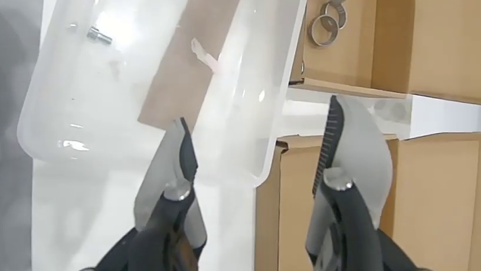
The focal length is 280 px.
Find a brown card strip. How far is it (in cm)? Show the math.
Location: (206, 13)
Endpoints: (172, 36), (220, 54)
Size in the image = sqrt((220 - 172)^2 + (54 - 36)^2) = 51 px
Actual size ≈ 6.0 cm
Distance from the camera = focal length * actual size / size in the image = 280 * 6.0 / 51 = 32.9 cm
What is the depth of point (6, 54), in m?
0.750
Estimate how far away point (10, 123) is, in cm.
76.4
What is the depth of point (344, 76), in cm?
46.2
